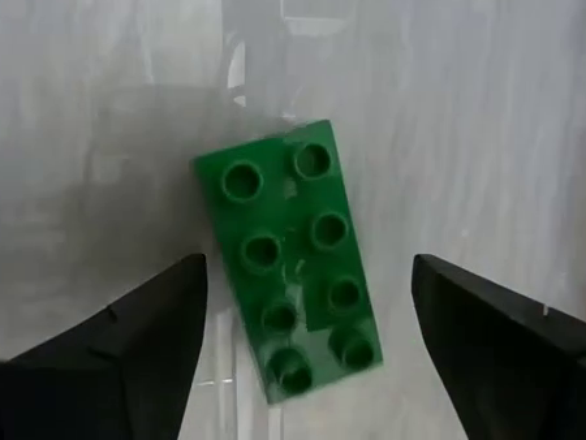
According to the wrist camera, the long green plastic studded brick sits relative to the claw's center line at 1 centimeter up.
